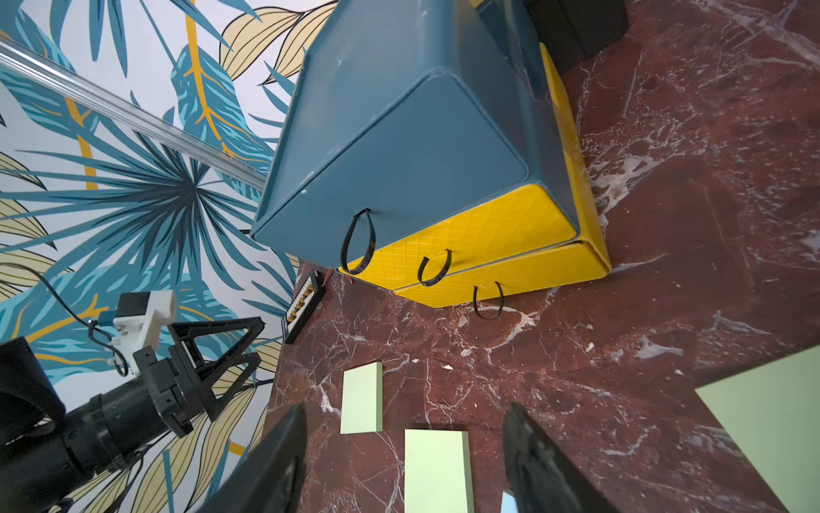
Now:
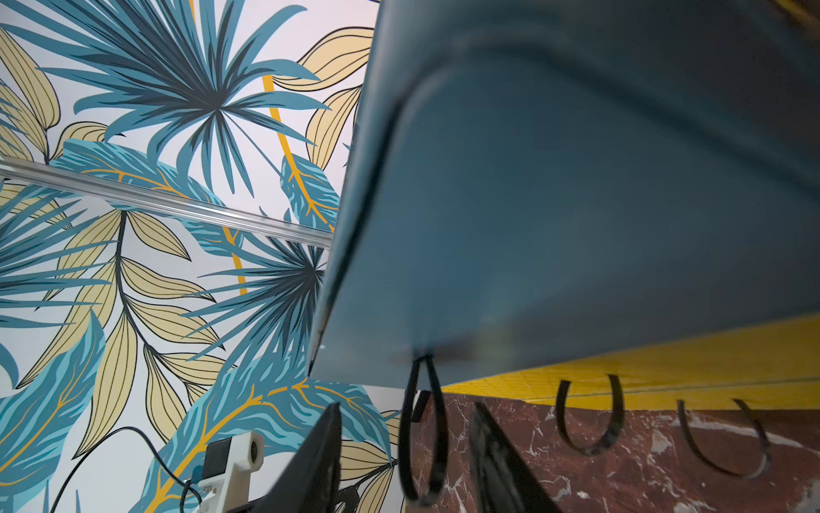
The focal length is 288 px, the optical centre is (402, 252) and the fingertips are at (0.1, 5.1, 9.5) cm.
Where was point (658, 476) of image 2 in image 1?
[457, 339]
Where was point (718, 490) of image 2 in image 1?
[482, 338]
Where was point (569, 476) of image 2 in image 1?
[410, 352]
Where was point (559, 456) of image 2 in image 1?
[405, 342]
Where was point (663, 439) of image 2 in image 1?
[464, 319]
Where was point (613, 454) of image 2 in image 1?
[438, 332]
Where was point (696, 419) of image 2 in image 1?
[481, 305]
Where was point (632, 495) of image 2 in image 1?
[442, 352]
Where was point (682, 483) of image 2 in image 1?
[467, 339]
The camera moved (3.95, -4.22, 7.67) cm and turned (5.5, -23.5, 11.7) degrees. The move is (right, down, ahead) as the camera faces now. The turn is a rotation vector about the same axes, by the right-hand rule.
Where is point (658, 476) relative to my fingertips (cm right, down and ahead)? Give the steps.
Match in image 1: (457, 339)
Lens distortion: small
Without the rotation = (457, 339) rotated by (-5.5, 23.5, -11.7) degrees = (629, 362)
Shift in y = 362 − 476 = -114 px
Pixels from centre = 362 − 252 = 110 px
Depth = (focal length × move down − pixels from centre × move ahead) / shift = (288 × (-4.22) − 110 × 7.67) / (-114) = (-1215.36 − 843.7) / (-114) = -2059.06 / (-114) = 18.1 cm
Right of the camera ≈ 16.1 cm
Down from the camera ≈ 13.1 cm
From the fingertips = (right, down, depth) − fingertips = (16.1, 13.1, 18.1) − (0.1, 5.1, 9.5) = (16.0, 8.0, 8.6) cm
If I closed now, would that point be between the fingertips? no
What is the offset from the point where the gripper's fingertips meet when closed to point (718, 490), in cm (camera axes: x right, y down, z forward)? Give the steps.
Match in image 1: (482, 338)
Lens distortion: small
Without the rotation = (482, 338) rotated by (-5.5, 23.5, -11.7) degrees = (668, 358)
Shift in y = 358 − 490 = -132 px
Pixels from centre = 358 − 252 = 106 px
Depth = (focal length × move down − pixels from centre × move ahead) / shift = (288 × (-4.22) − 106 × 7.67) / (-132) = (-1215.36 − 813.02) / (-132) = -2028.38 / (-132) = 15.4 cm
Right of the camera ≈ 16.9 cm
Down from the camera ≈ 11.9 cm
From the fingertips = (right, down, depth) − fingertips = (16.9, 11.9, 15.4) − (0.1, 5.1, 9.5) = (16.8, 6.8, 5.9) cm
If I closed now, would that point be between the fingertips? no
